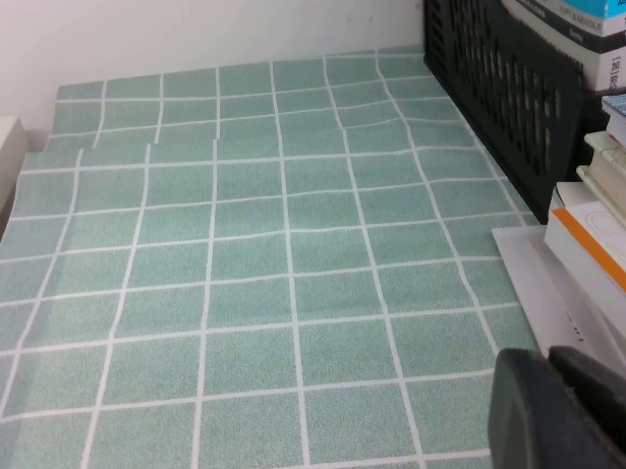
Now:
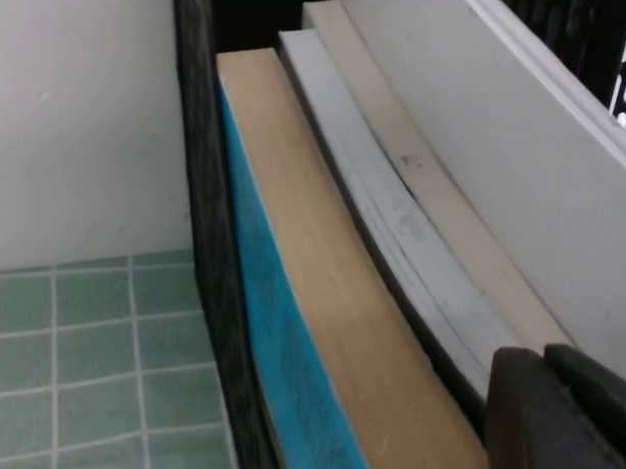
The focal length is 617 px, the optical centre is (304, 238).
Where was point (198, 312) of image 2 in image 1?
[431, 76]
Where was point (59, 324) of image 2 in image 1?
[331, 84]
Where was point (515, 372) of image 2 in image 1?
on the gripper
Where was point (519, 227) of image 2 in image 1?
out of view
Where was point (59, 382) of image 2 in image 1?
[337, 106]
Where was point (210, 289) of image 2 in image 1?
[445, 19]
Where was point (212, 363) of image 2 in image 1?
[447, 97]
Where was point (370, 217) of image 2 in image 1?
out of view
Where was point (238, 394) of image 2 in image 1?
[477, 52]
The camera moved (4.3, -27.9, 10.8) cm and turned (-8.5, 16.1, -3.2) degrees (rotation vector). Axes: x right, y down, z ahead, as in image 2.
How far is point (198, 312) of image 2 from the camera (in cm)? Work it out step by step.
Same point in image 1: (431, 76)
Lens distortion: small
Corrected for the turn = (431, 76) rotated by (8.5, -16.1, 3.2) degrees = (269, -20)
Parallax in y = -20 - 312 = -332 px
Pixels from centre = -20 - 238 = -258 px
Depth = (focal length * move down - pixels from centre * move ahead) / parallax = (617 * (-27.9) - (-258) * 10.8) / (-332) = (-17214.3 - (-2786.4)) / (-332) = -14427.9 / (-332) = 43.5 cm
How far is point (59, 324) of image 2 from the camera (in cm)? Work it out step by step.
Same point in image 1: (331, 84)
Lens distortion: small
Corrected for the turn = (331, 84) rotated by (8.5, -16.1, 3.2) degrees = (164, -27)
Parallax in y = -27 - 324 = -351 px
Pixels from centre = -27 - 238 = -265 px
Depth = (focal length * move down - pixels from centre * move ahead) / parallax = (617 * (-27.9) - (-265) * 10.8) / (-351) = (-17214.3 - (-2862)) / (-351) = -14352.3 / (-351) = 40.9 cm
